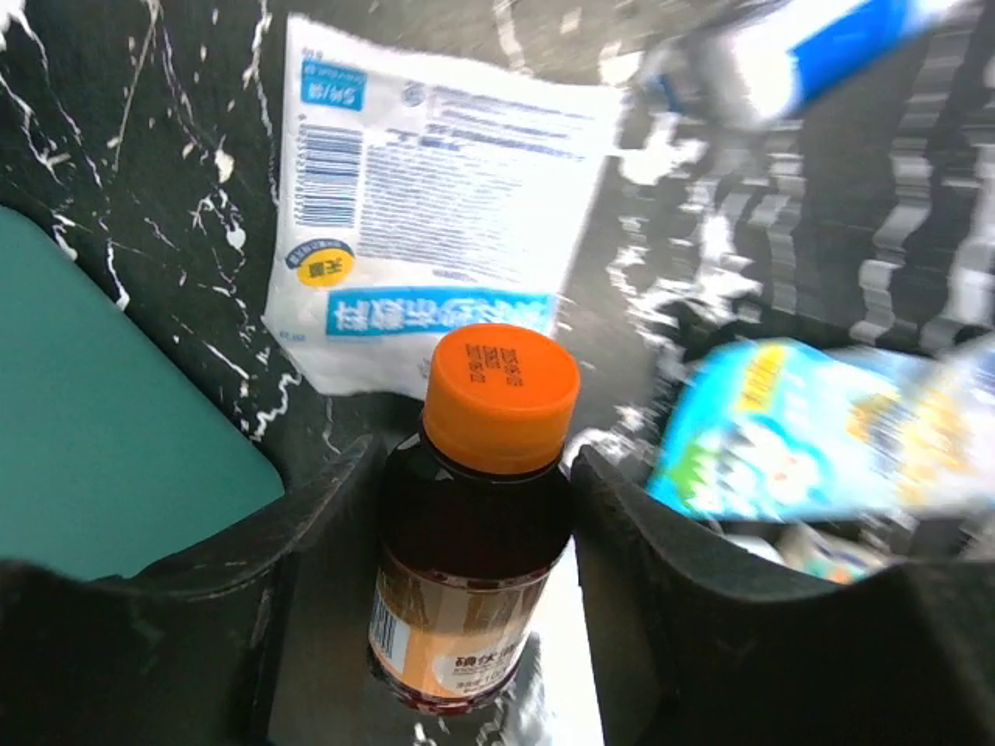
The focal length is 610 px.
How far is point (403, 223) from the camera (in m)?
0.176
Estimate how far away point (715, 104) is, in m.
0.187
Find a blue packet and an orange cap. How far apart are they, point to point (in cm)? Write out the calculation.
Blue packet: pixel (785, 431), depth ≈ 21.4 cm
Orange cap: pixel (502, 381), depth ≈ 11.2 cm
Difference across the image ≈ 10.4 cm
Depth difference = 21.4 - 11.2 = 10.2 cm
Distance = √(difference across the image² + depth difference²) = √(10.4² + 10.2²) = 14.6 cm
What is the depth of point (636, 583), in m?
0.080
